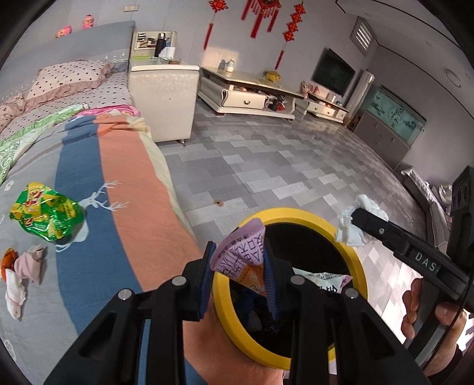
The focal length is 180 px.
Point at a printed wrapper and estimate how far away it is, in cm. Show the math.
Position in the image: (237, 257)
Endpoints: (211, 257), (263, 257)
Apparent size = 263 - 211 = 52 px
Physical size ~ 3.0 cm
Depth = focal length * physical size / apparent size = 180 * 3.0 / 52 = 10.4 cm
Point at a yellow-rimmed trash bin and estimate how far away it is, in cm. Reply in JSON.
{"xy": [300, 237], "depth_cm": 33.8}
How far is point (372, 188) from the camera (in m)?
1.877
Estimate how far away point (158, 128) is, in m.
1.090
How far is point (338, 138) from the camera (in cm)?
281.7
